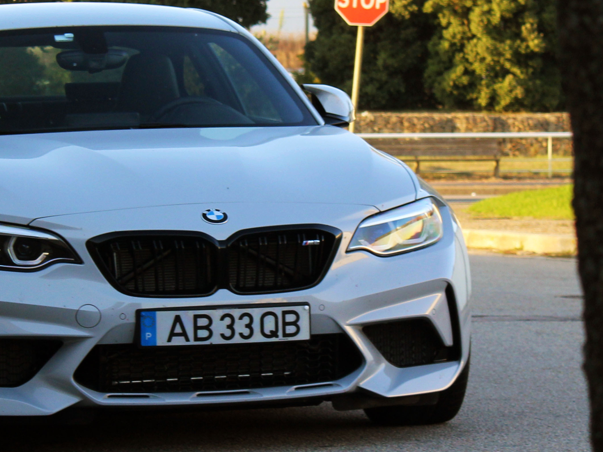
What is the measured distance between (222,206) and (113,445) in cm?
110

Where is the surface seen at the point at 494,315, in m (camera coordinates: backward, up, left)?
(-10.17, -0.54, -1.16)

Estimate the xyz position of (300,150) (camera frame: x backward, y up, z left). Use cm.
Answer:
(-624, 28, 0)

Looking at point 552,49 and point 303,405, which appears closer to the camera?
point 303,405

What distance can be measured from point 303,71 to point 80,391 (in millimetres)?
51775

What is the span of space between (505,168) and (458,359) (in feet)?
104

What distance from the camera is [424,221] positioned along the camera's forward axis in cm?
606

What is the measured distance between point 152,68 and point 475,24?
134 feet

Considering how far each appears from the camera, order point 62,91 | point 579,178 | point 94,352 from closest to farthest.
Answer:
point 579,178
point 94,352
point 62,91

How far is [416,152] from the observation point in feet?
117

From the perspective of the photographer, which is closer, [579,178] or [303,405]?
[579,178]

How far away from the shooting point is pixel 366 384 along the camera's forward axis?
589cm

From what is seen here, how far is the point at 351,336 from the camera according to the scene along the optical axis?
5767 mm

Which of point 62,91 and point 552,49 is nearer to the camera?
point 62,91

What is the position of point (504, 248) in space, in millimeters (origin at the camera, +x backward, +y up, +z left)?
(-16139, -212, -1942)

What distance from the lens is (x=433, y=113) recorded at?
44.4 meters

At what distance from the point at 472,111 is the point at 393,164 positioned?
40051 mm

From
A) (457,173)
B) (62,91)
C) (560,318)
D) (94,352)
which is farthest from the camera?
(457,173)

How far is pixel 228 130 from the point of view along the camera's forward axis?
6604mm

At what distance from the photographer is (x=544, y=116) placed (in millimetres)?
43790

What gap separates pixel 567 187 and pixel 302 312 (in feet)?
55.8

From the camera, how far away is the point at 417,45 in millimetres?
49059

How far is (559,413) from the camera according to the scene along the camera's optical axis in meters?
6.75
